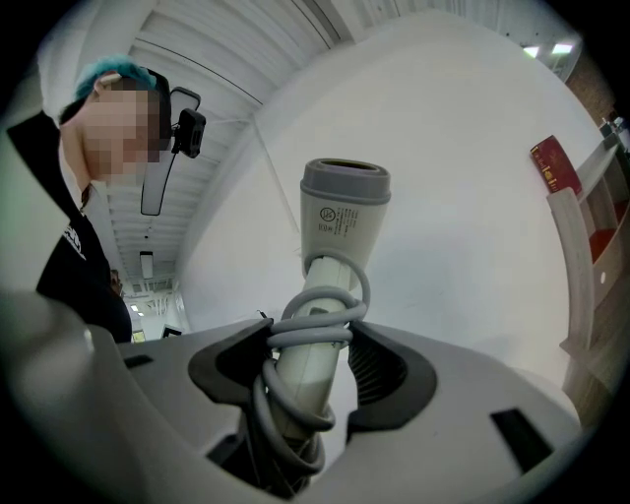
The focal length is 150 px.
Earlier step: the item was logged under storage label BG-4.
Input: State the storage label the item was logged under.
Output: BG-4
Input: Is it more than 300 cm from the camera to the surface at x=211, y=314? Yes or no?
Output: No
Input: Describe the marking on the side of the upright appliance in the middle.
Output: It has a small dark circular symbol with lines of small printed text beside it.
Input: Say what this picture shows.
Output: A wide-angle view from a gripper shows a pale hair dryer with its grey cord wrapped around it, held upright between dark jaws, with a person standing to the left.
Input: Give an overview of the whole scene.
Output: A fisheye camera looks past a gripper holding a corded, pale appliance in a room with a white wall and a ribbed white ceiling. A person with blue-green hair and dark clothing leans in on the left. On the right, a dark red item rests on top of a light-coloured shelf unit.
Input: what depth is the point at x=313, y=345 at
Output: Around 7.9 cm
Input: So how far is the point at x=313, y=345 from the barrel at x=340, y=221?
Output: Around 8.4 cm
